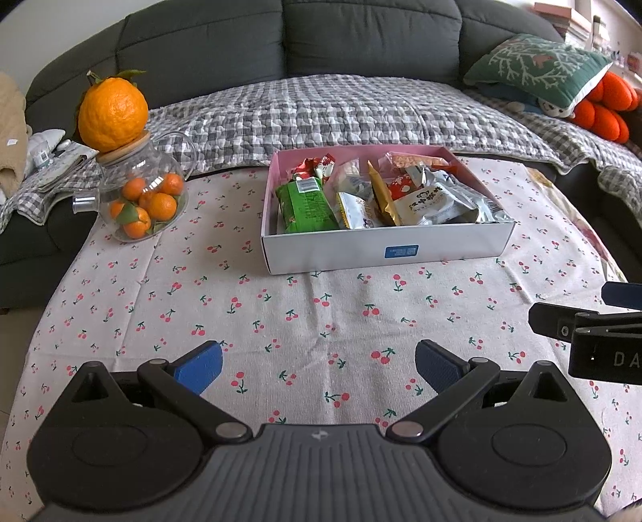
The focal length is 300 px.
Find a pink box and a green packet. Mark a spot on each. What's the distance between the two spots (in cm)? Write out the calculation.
Pink box: at (391, 245), depth ≈ 25.9 cm
Green packet: at (306, 211), depth ≈ 27.2 cm
Difference in the image plane ≈ 8.3 cm
Depth difference = 27.2 - 25.9 = 1.3 cm
Straight-line distance = √(difference in the image plane² + depth difference²) = √(8.3² + 1.3²) = 8.4 cm
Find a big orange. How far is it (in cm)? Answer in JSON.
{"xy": [161, 205], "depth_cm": 34.6}
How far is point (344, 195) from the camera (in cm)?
27.4
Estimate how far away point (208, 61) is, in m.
0.692
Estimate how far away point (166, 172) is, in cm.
35.4
